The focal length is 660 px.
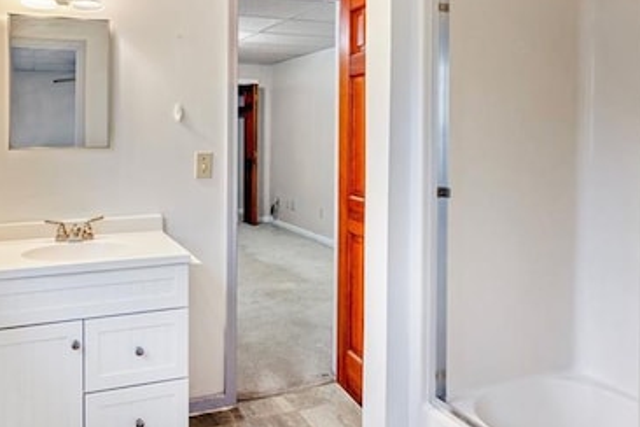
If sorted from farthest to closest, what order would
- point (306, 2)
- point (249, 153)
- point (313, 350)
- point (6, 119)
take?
point (249, 153), point (306, 2), point (313, 350), point (6, 119)

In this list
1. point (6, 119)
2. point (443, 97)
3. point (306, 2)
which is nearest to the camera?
point (443, 97)

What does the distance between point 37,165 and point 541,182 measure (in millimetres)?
1951

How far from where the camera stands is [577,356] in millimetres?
2450

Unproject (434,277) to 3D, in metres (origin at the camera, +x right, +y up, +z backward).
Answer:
(0.36, -0.20, -2.06)

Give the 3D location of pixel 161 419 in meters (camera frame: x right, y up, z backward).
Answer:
(-0.55, -0.72, -2.31)

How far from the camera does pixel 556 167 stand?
236cm

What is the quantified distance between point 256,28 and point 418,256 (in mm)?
4494

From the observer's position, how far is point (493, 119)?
222cm

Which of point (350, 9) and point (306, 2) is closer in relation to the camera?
point (350, 9)

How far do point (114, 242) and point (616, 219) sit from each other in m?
1.90

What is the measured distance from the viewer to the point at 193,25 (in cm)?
286

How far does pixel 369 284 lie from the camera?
2165 millimetres

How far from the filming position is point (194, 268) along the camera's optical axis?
9.74ft

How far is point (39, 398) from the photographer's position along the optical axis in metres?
2.15

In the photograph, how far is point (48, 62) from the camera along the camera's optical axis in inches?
104

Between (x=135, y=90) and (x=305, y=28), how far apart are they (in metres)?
3.43

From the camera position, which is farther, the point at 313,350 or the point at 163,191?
the point at 313,350

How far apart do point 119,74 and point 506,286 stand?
1.77m

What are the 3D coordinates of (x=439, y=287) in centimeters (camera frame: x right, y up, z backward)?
(38, -24, -207)

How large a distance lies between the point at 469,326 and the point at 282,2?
11.2 feet

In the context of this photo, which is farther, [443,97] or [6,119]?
[6,119]

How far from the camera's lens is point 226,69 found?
2913 millimetres
